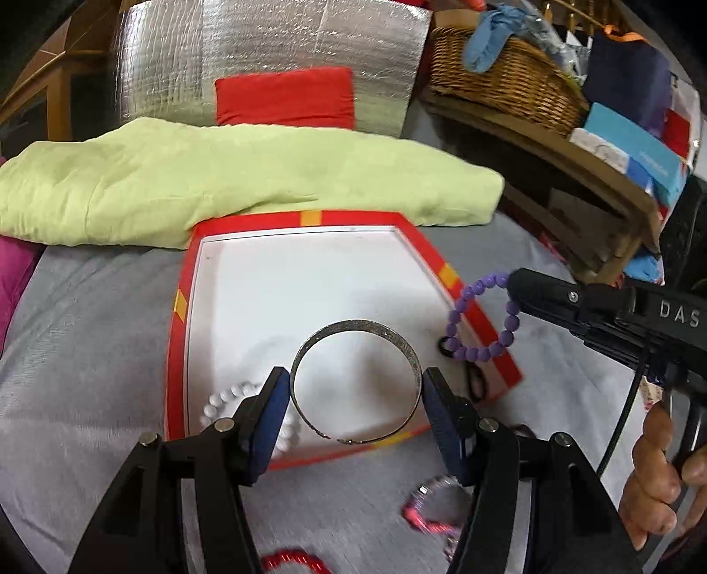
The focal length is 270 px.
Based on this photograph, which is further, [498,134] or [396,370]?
[498,134]

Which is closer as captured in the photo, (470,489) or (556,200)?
(470,489)

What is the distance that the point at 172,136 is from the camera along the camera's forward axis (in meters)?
0.321

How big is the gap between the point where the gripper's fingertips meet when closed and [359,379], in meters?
0.073

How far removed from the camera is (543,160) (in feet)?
1.424

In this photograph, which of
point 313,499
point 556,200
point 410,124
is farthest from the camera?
point 410,124

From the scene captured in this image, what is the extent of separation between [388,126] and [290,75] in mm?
372

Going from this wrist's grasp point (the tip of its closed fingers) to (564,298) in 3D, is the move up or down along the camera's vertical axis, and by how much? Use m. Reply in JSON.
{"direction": "up", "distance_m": 0.037}

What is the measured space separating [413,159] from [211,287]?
0.350m

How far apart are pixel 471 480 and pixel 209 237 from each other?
326 millimetres

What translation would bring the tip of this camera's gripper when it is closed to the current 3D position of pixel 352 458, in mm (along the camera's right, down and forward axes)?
(0, 68, 29)

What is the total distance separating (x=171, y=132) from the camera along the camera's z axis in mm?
339

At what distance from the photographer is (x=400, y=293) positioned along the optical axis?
27.3cm

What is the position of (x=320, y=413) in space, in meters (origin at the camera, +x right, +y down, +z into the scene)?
(-0.023, 0.076, 0.176)

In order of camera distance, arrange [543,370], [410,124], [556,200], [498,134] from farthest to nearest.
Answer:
[410,124] → [556,200] → [498,134] → [543,370]

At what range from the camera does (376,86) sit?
25.96 inches

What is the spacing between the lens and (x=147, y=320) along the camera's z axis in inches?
7.95

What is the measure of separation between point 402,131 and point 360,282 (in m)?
0.852

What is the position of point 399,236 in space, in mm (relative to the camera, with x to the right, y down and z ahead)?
(62, -89, 352)

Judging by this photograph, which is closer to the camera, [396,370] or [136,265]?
[396,370]

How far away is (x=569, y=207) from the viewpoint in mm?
592

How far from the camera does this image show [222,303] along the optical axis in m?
0.229

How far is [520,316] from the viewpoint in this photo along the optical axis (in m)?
0.296

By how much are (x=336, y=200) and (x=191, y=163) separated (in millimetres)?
190

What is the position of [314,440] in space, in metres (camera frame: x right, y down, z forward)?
(-0.026, 0.091, 0.162)

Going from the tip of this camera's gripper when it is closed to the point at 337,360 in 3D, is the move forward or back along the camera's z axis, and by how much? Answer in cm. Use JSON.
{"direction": "forward", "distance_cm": 7.8}

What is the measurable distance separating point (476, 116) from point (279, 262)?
2.221 ft
